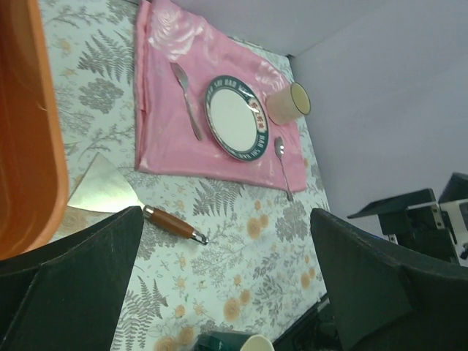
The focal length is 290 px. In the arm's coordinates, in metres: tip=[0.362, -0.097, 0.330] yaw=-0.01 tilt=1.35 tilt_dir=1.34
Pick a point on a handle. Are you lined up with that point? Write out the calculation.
Handle: at (156, 216)
Going straight down, the gripper lands at: (54, 257)
Gap right in the picture ≈ 0.123 m
Gap up in the picture ≈ 0.071 m
Picture right, in the arm's axes = (cos(yaw), sin(yaw)) = (cos(-0.01), sin(-0.01)) = (1.000, -0.010)
Picture up, in the arm's axes = (-sin(yaw), cos(yaw)) = (0.010, 1.000)
Move = gap right * picture right + gap up * picture up = 0.123 * (1.000, -0.010) + 0.071 * (0.010, 1.000) = (0.124, 0.070) m
Goal = tip + move = (0.362, -0.097) + (0.124, 0.070) = (0.486, -0.027) m
Distance to move = sqrt(0.124^2 + 0.070^2) = 0.142 m
Lined up (within 0.02 m)? 0.142 >= 0.02, so no
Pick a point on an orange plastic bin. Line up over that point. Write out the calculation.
Orange plastic bin: at (33, 167)
Going straight down, the gripper lands at: (54, 257)
Gap right in the picture ≈ -0.063 m
Gap up in the picture ≈ 0.066 m
Picture right, in the arm's axes = (cos(yaw), sin(yaw)) = (cos(-0.01), sin(-0.01)) = (1.000, -0.010)
Picture up, in the arm's axes = (-sin(yaw), cos(yaw)) = (0.010, 1.000)
Move = gap right * picture right + gap up * picture up = -0.063 * (1.000, -0.010) + 0.066 * (0.010, 1.000) = (-0.062, 0.067) m
Goal = tip + move = (0.362, -0.097) + (-0.062, 0.067) = (0.300, -0.030) m
Distance to move = sqrt((-0.062)^2 + 0.067^2) = 0.091 m
Lined up before moving (within 0.02 m)? 0.091 >= 0.02, so no
